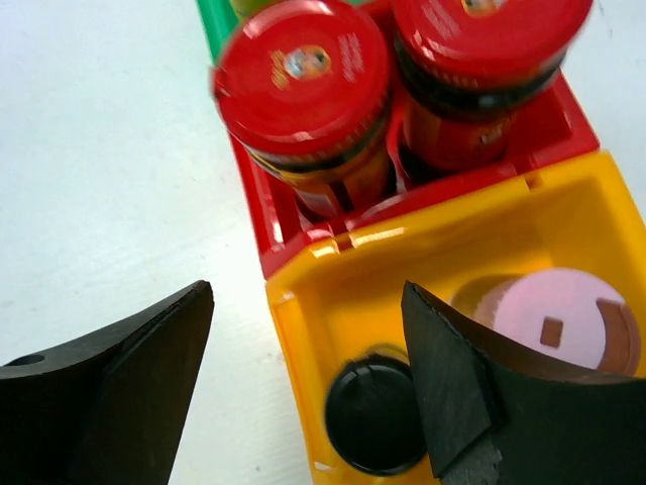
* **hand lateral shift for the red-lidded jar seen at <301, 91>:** Left: 0.002m
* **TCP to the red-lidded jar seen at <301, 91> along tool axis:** 0.049m
